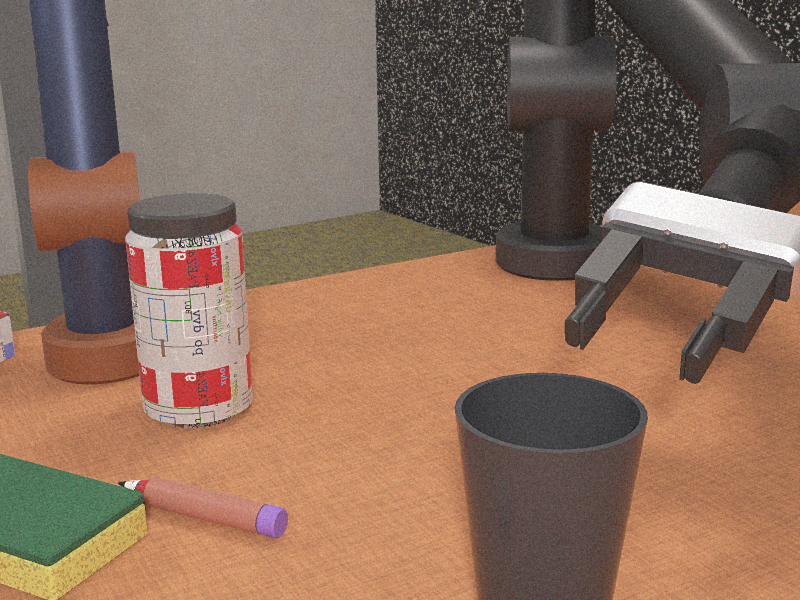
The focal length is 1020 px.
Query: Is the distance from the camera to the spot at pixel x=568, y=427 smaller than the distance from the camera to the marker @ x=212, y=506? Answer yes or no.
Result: yes
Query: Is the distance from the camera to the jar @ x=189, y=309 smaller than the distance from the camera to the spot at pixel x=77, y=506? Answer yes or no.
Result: no
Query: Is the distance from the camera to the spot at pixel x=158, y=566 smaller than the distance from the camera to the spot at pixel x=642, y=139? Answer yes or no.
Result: yes
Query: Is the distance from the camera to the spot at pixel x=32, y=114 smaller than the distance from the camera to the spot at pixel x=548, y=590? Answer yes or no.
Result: no
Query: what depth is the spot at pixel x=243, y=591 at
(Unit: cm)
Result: approximately 51 centimeters
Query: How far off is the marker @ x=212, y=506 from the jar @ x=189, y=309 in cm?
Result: approximately 15 centimeters
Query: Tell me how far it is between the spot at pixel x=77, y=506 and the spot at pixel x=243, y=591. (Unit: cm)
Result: approximately 10 centimeters
